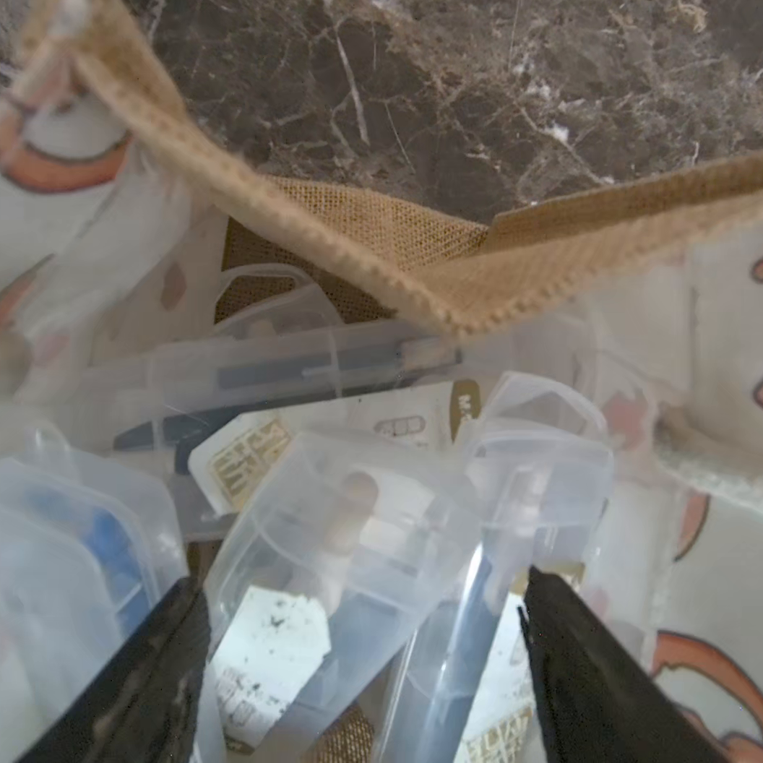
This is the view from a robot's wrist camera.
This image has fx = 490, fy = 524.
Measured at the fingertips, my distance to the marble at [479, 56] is 21 cm.
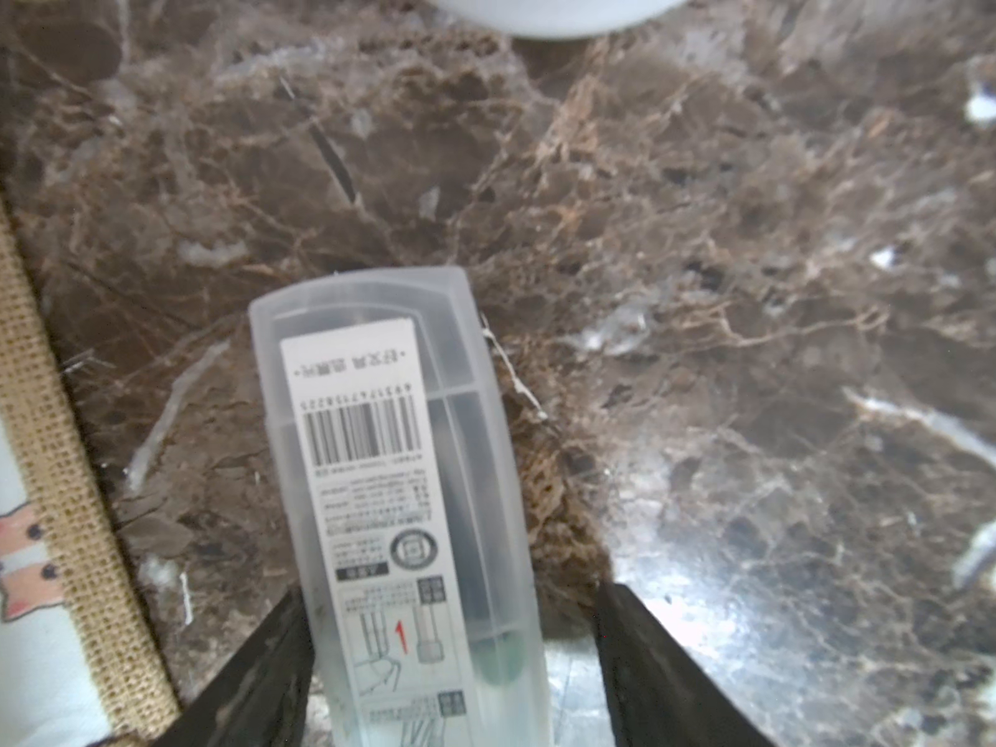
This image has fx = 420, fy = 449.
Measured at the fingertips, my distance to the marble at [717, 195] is 10 cm.
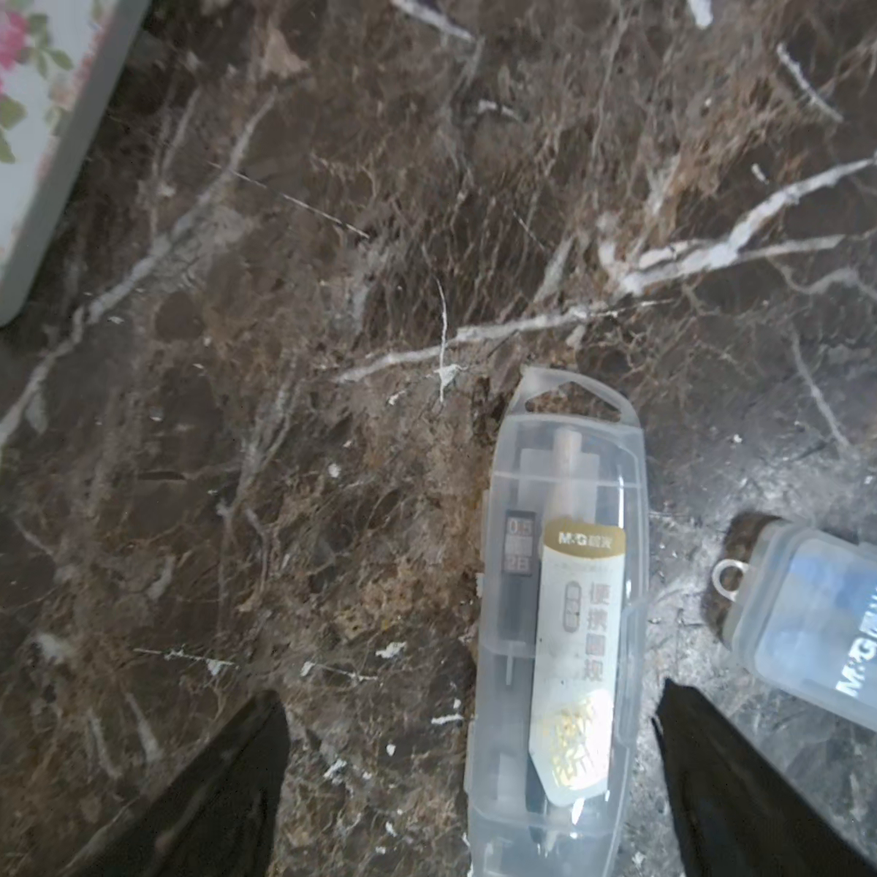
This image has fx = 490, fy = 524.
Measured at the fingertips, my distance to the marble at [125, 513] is 14 cm.
